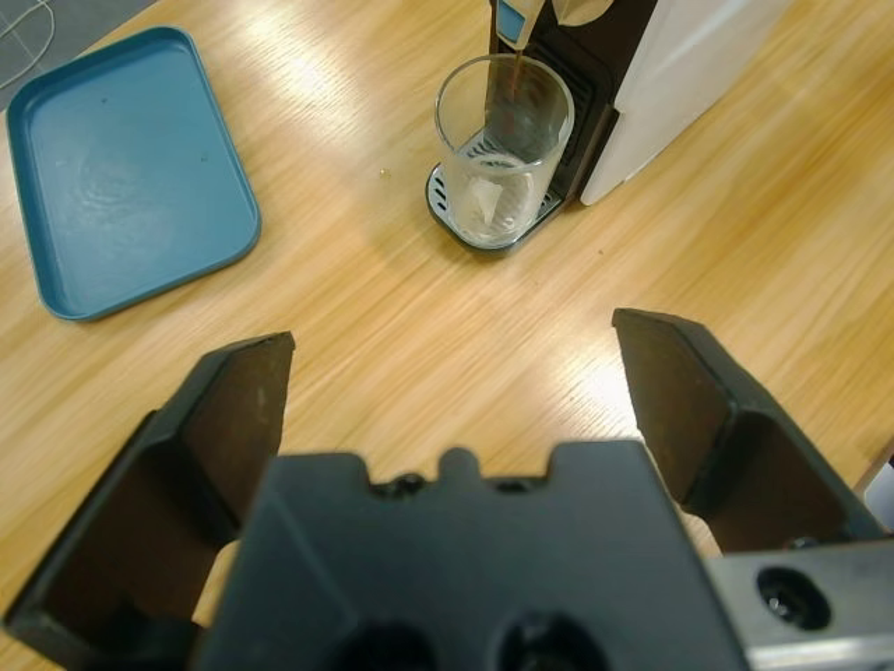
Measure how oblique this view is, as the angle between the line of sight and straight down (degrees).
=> 16
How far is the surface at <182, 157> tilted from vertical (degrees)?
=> 90
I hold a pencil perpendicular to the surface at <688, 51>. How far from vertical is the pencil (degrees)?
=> 87
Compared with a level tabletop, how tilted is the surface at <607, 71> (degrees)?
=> 88
